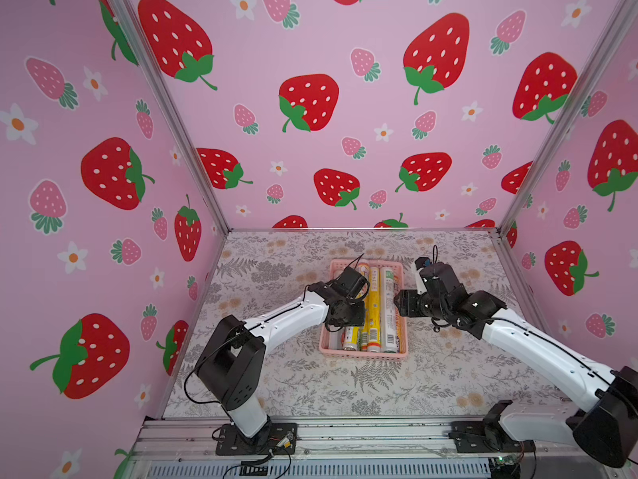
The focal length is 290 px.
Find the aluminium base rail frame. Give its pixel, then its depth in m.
(422, 448), 0.742 m
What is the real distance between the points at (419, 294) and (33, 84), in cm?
85.5
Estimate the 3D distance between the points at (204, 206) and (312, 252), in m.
0.451
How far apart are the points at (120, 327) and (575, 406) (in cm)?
93.4
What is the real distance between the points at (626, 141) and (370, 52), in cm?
68.2
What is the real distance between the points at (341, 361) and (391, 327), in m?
0.185
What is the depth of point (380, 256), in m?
1.155
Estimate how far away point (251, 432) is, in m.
0.622
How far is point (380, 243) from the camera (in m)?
1.197
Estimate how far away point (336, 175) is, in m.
1.082
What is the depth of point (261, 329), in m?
0.491
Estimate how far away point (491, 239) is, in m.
1.217
